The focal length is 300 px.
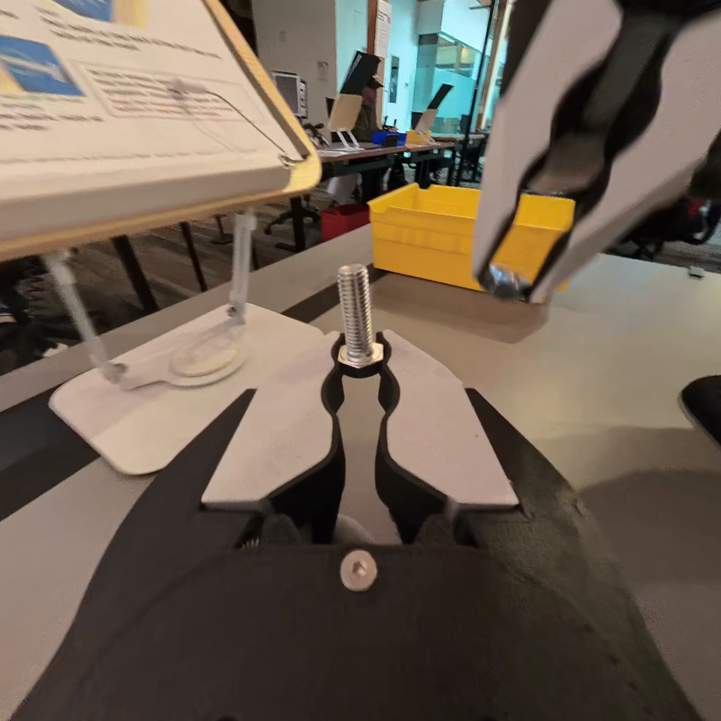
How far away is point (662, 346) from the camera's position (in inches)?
14.03

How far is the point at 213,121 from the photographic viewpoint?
24.0 centimetres

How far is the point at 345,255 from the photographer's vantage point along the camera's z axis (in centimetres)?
57.4

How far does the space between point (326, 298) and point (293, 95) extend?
11.639 ft

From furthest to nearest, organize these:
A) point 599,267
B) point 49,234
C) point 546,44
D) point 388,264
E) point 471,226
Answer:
point 599,267, point 388,264, point 471,226, point 49,234, point 546,44

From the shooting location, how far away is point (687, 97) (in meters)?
0.095

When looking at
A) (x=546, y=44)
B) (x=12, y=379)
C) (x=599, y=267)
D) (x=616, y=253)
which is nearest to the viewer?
(x=546, y=44)

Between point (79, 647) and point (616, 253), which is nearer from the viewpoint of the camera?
point (79, 647)

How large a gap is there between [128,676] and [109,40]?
343 mm

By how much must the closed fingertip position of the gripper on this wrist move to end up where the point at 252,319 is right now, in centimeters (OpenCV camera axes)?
(-13.9, -4.2, 24.3)

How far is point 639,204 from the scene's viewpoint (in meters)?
0.101

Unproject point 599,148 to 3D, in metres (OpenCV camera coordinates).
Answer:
(0.115, -0.102, 0.145)

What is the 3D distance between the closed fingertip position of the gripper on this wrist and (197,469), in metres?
0.090

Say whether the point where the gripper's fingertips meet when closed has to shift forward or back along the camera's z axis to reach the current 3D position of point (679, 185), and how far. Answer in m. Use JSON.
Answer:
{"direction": "back", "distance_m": 0.043}

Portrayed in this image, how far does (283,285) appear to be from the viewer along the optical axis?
472 mm

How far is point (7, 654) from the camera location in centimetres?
14.7

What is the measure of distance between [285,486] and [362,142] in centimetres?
361.0

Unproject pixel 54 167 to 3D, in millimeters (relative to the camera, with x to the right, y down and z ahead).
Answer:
(-166, -105, 164)

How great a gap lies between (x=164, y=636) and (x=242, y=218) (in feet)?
0.982

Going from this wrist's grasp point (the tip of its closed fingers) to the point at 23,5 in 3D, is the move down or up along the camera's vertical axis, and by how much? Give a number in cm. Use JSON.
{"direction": "up", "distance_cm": 20.3}

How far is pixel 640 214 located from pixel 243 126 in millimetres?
289

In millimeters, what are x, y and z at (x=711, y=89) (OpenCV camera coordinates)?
(108, -84, 93)

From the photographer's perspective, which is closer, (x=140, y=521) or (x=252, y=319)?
(x=140, y=521)

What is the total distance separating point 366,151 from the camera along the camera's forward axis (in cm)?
230.3

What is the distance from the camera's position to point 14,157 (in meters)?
0.155

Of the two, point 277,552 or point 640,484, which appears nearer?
point 277,552

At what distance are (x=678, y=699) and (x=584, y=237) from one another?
114mm
